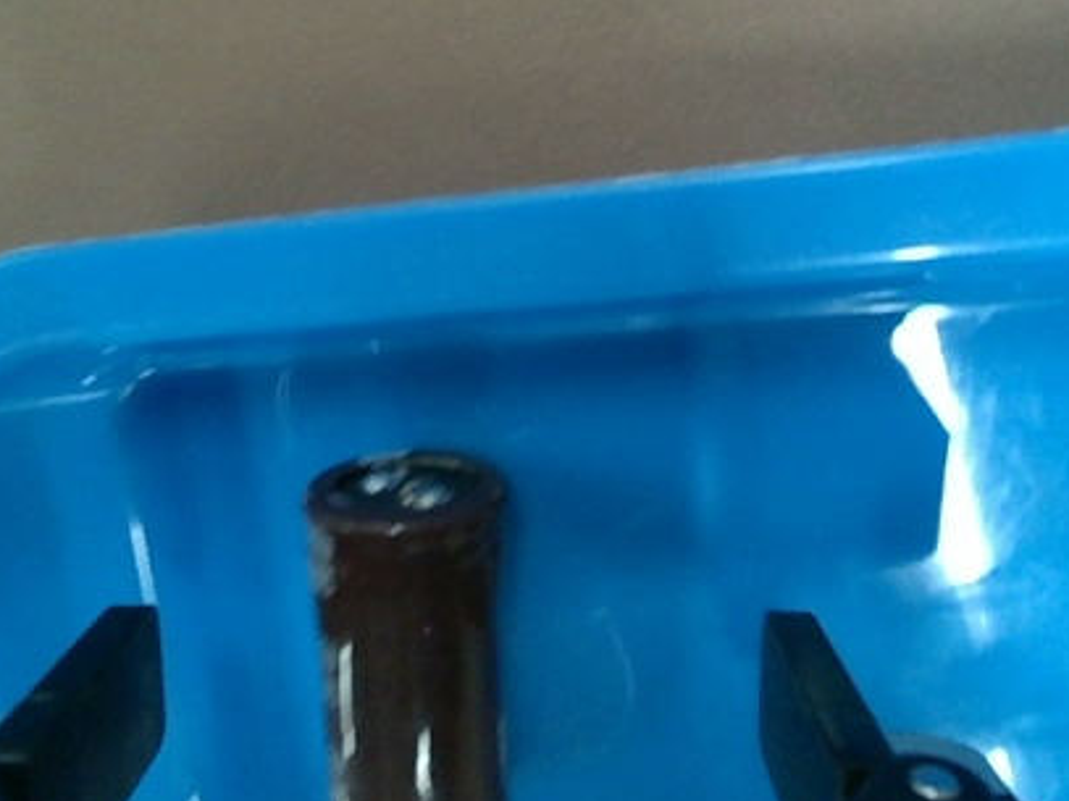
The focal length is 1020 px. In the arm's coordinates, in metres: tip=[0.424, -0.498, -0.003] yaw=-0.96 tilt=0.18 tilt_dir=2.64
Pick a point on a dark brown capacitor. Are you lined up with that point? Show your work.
Dark brown capacitor: pixel (416, 665)
Spot straight below the gripper: (462, 666)
Offset right in the image ≈ -0.002 m
Offset up in the image ≈ 0.013 m
Image right, in the arm's axes = (cos(yaw), sin(yaw)) = (cos(-0.96), sin(-0.96)) = (0.574, -0.819)
Image up, in the arm's axes = (-sin(yaw), cos(yaw)) = (0.819, 0.574)
Move = offset right · image right + offset up · image up = -0.002 · (0.574, -0.819) + 0.013 · (0.819, 0.574) = (0.009, 0.009) m
Target = tip + move = (0.424, -0.498) + (0.009, 0.009) = (0.433, -0.489) m
Length of the move = √(0.009² + 0.009²) = 0.013 m
Lined up (within 0.02 m)? 0.013 < 0.02, so yes
